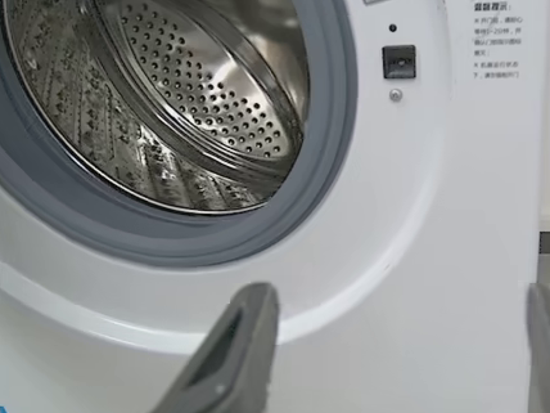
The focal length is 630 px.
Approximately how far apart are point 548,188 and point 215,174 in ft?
1.769

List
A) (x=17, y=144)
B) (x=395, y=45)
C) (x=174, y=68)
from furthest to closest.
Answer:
(x=174, y=68) → (x=17, y=144) → (x=395, y=45)

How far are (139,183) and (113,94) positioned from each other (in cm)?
24.1

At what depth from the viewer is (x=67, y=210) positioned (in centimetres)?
59.2

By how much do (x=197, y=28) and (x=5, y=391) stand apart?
1.593 ft

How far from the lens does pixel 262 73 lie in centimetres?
85.5

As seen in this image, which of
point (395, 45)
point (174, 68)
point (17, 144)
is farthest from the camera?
point (174, 68)

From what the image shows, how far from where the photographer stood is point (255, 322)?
0.104 meters

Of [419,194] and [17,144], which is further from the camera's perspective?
[17,144]

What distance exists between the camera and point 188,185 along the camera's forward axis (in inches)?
31.78

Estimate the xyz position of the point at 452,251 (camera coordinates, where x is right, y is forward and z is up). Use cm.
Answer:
(13.0, 46.1, -3.3)

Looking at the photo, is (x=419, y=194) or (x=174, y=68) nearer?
(x=419, y=194)

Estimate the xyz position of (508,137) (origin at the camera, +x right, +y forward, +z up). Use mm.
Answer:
(152, 410, 47)

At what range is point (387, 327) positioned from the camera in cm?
51.2

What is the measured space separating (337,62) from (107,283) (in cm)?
30.1

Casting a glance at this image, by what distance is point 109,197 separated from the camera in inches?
24.76

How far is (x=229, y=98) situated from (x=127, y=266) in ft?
1.220

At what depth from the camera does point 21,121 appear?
60.8cm

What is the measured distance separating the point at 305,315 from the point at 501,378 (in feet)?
0.574

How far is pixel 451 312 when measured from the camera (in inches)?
19.10

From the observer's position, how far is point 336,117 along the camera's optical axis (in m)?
0.464

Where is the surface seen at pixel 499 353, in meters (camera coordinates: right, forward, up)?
(0.179, 0.490, -0.118)

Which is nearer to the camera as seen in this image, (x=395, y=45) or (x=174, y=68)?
(x=395, y=45)
